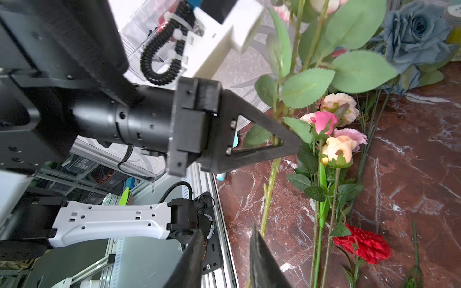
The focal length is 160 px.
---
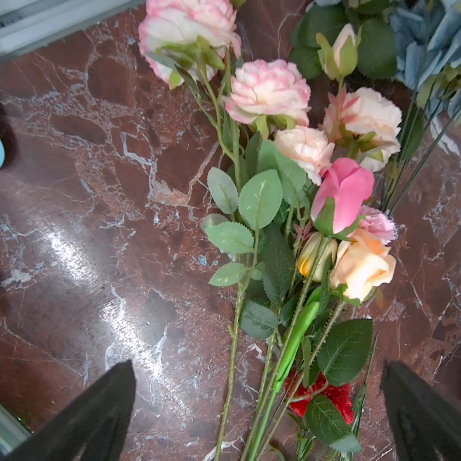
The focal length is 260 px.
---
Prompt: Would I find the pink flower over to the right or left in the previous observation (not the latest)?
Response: Right.

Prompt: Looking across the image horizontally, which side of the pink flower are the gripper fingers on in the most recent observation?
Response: Left.

